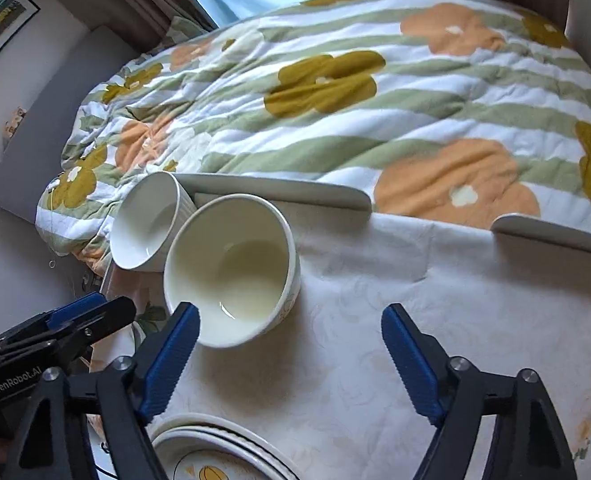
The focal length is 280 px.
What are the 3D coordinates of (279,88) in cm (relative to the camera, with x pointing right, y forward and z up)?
(-3.5, 57.3, 35.3)

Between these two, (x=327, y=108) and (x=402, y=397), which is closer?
(x=402, y=397)

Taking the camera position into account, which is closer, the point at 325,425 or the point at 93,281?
the point at 325,425

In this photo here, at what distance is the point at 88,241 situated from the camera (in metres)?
0.649

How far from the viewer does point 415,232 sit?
0.194 metres

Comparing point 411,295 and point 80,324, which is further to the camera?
point 411,295

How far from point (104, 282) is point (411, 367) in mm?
313

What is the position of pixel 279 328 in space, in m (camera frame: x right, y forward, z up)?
(-0.012, 0.211, -0.071)

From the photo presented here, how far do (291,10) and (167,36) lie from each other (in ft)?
2.552

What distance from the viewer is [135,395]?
61mm

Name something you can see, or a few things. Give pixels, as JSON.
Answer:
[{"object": "stacked plates", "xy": [239, 471]}]

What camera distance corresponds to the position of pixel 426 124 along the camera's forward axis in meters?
0.415

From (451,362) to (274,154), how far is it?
47.3 cm

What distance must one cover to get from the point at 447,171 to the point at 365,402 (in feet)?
1.183

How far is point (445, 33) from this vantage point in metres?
0.464

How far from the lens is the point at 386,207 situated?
38.9cm

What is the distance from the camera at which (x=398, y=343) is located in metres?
0.093

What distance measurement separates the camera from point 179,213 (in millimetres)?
225
